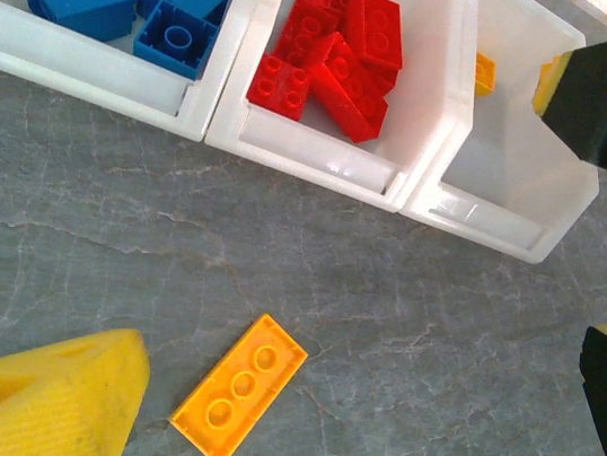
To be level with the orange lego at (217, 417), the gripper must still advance 6.8 cm.
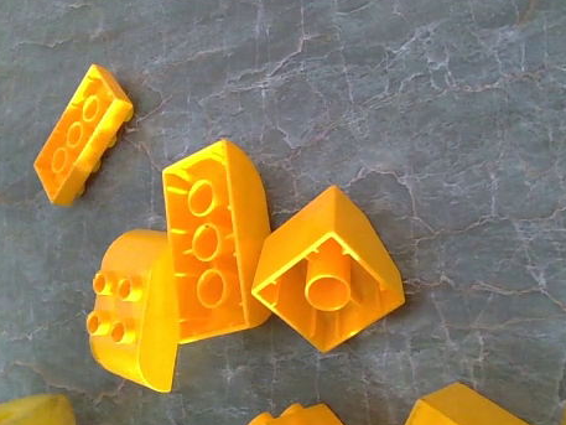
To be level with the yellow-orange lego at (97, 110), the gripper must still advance 17.0 cm.
